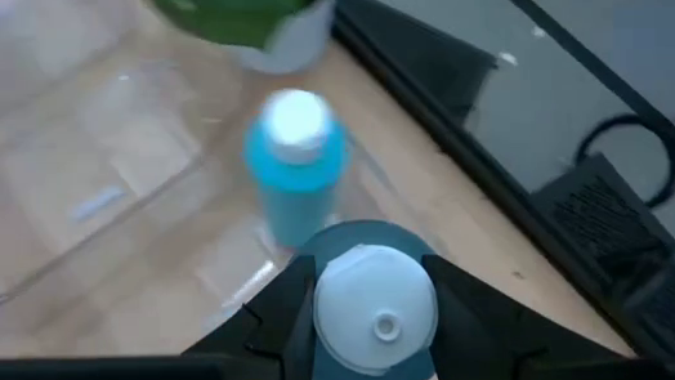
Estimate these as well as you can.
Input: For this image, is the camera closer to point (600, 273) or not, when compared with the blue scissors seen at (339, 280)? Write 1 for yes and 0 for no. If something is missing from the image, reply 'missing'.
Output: missing
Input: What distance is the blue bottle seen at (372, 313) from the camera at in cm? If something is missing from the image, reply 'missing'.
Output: About 8.6 centimetres.
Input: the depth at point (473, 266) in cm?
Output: About 33.8 centimetres.
